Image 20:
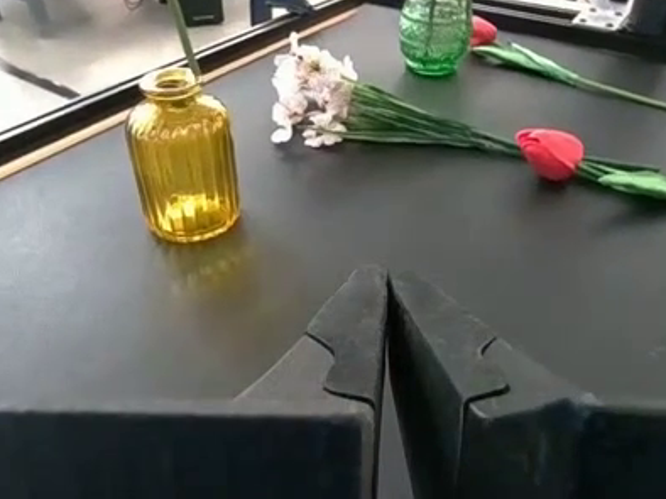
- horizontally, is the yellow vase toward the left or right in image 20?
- left
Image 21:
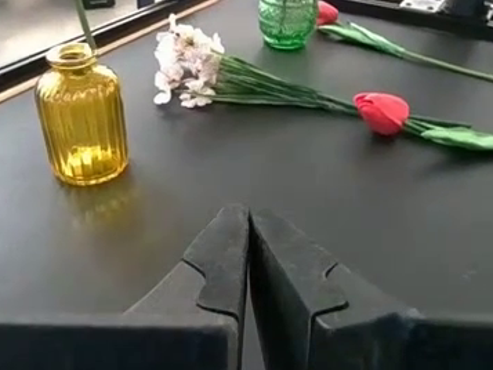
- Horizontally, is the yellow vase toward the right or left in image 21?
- left
